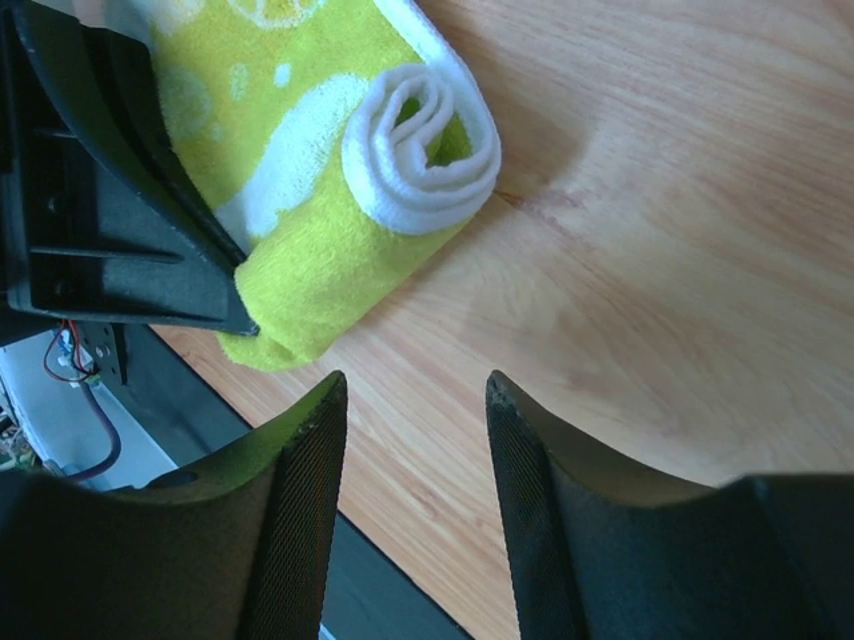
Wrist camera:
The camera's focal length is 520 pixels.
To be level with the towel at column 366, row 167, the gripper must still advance 1.7 cm.
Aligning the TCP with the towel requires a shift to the left.
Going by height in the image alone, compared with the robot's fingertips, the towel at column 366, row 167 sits higher.
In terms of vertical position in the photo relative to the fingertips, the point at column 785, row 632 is further down.
